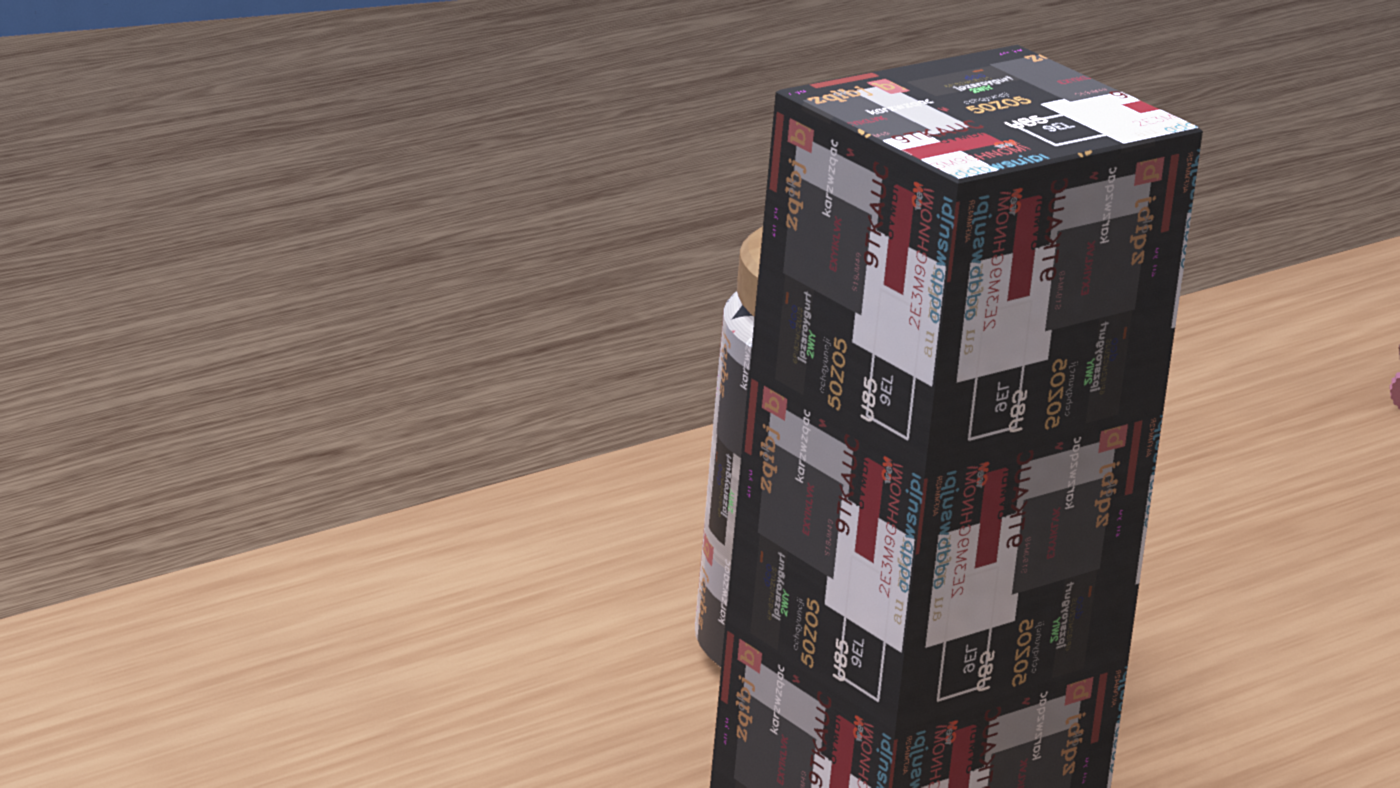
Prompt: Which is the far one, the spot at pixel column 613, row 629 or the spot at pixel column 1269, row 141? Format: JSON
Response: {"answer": "spot at pixel column 1269, row 141"}

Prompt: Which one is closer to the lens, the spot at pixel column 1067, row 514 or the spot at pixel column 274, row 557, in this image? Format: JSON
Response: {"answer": "spot at pixel column 1067, row 514"}

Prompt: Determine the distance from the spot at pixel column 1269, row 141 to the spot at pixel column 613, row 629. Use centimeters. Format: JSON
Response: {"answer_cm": 242.5}

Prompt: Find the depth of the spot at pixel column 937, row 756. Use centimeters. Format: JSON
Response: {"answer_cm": 99.7}

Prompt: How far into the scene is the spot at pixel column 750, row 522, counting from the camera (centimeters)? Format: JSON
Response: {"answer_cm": 101.4}

